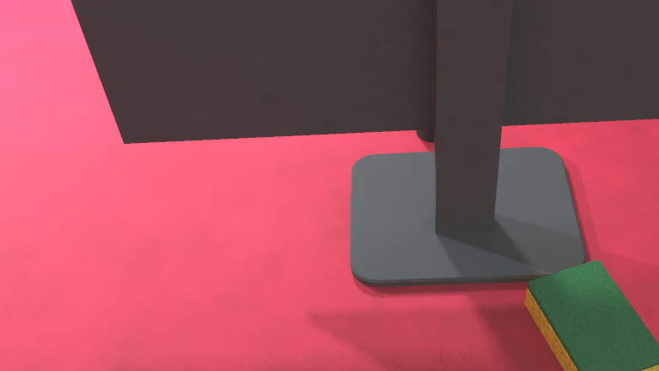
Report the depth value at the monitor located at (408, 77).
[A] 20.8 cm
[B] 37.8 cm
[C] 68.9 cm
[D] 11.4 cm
C
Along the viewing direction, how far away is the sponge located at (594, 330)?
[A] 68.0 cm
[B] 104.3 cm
A
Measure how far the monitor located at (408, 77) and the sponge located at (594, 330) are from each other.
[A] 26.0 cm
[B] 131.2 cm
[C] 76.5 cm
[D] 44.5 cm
A
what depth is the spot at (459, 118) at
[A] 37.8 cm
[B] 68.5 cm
B
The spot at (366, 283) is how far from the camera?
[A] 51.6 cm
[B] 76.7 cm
B
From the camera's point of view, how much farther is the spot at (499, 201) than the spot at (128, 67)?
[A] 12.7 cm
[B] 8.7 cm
A
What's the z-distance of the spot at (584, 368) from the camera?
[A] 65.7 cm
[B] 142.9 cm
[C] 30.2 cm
A
